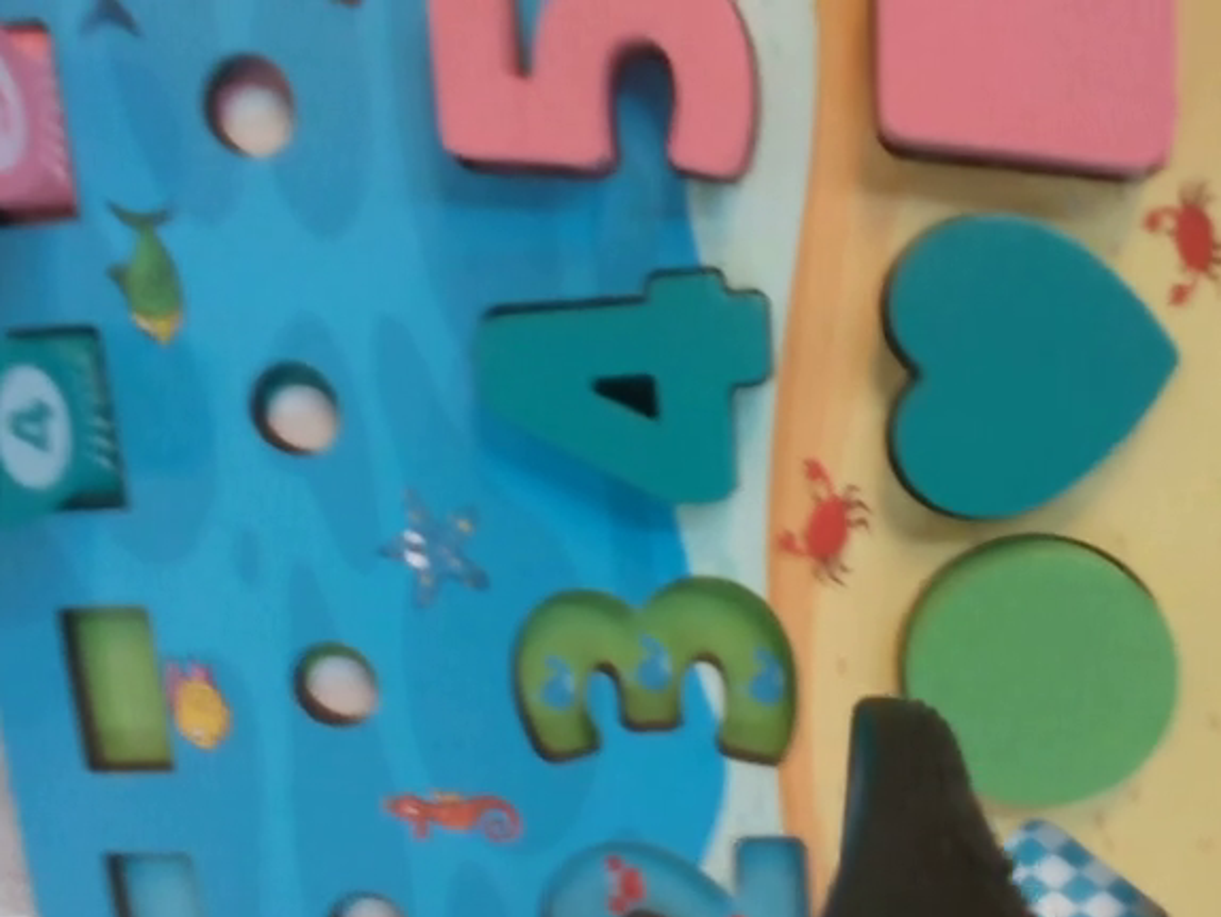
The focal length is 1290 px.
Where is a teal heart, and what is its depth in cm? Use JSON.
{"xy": [1017, 367], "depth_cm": 16.1}
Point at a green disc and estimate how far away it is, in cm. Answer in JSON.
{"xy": [1039, 671], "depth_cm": 16.9}
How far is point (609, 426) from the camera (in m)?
0.169
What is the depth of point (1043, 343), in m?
0.160
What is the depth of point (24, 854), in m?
0.206
